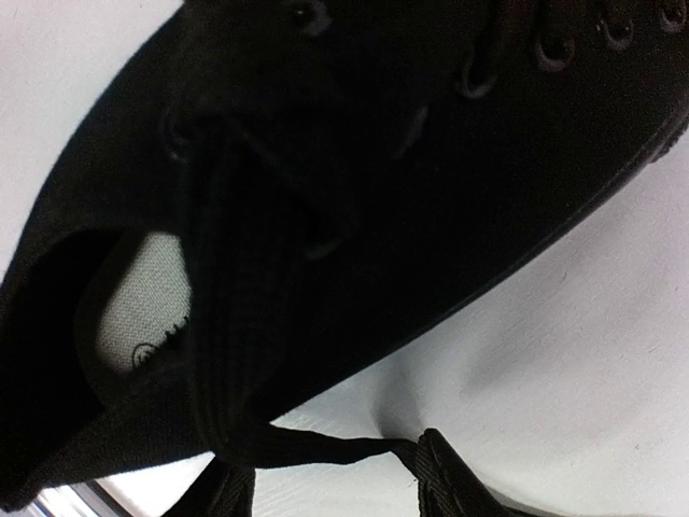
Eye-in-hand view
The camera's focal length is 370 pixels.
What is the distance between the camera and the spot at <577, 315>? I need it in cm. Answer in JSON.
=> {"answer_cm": 9.2}
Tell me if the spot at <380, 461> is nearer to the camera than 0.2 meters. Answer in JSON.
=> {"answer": true}
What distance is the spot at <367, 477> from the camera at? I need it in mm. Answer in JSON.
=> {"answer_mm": 113}
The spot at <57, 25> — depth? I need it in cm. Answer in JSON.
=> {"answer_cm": 9.3}
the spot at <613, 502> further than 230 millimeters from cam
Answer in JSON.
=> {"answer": false}
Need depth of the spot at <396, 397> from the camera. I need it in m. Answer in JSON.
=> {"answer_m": 0.105}
